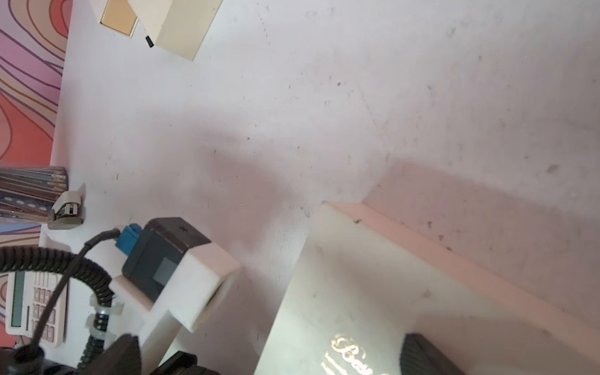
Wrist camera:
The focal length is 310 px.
Prompt: Okay, the point at [0, 138] versus the point at [359, 226]: which one's closer to the camera?
(A) the point at [0, 138]
(B) the point at [359, 226]
Response: (B)

Prompt: Can you tell if the point at [430, 133] is closer to the camera than the point at [83, 220]?
(A) Yes
(B) No
Response: (A)

Prompt: I need the depth offset of the point at [265, 249] relative to the point at [585, 13], please.
(A) 0.136 m
(B) 0.075 m
Response: (B)

Prompt: Tell me the distance from the camera to the point at [15, 26].
(A) 0.467 m
(B) 0.220 m
Response: (A)

